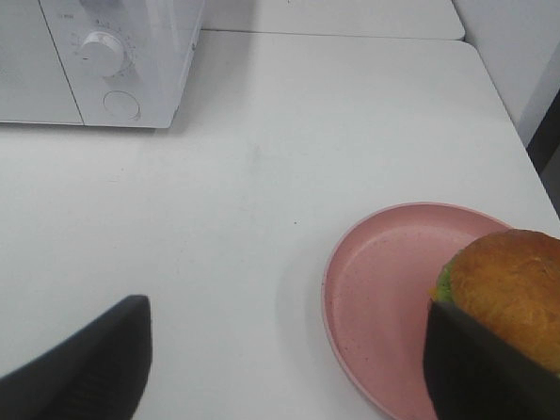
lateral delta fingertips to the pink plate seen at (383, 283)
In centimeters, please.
The horizontal offset in the image from the tool tip to the pink plate seen at (383, 283) is 8.2 centimeters right.
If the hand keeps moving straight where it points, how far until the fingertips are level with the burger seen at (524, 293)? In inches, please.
Ignoring sideways offset, the burger seen at (524, 293) is ahead of the fingertips along the gripper's pointing direction by 6.2 inches.
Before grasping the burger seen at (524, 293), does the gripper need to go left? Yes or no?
no
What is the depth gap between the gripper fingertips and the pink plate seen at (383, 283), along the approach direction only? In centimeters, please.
Along the gripper's pointing direction, the pink plate seen at (383, 283) lies ahead of the fingertips by 25.3 centimeters.
